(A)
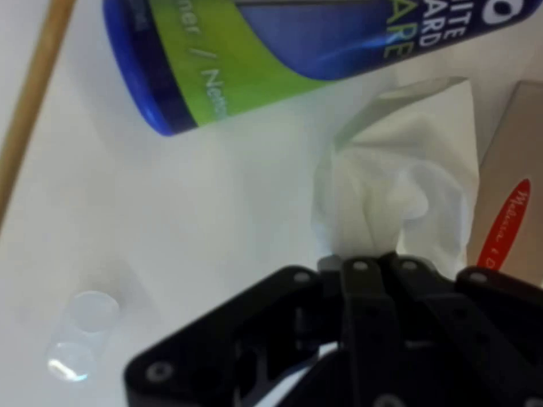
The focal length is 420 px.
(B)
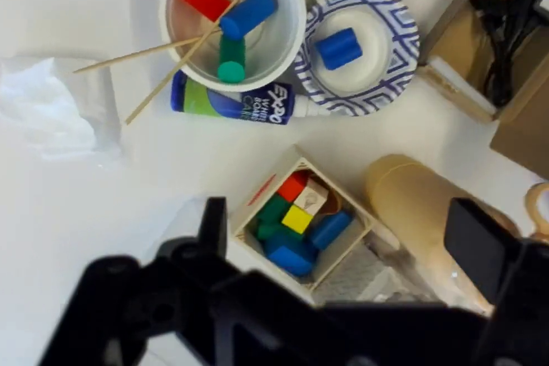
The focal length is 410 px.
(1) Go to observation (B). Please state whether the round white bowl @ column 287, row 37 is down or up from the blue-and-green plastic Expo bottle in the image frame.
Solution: Up
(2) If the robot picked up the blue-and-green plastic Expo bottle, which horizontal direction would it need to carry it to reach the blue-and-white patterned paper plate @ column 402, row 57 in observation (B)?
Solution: Right
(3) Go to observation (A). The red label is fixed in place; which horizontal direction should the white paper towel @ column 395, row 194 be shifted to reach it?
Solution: Right
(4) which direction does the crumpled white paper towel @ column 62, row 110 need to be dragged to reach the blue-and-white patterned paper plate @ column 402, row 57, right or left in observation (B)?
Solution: Right
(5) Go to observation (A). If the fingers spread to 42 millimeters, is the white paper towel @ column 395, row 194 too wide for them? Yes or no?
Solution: Yes
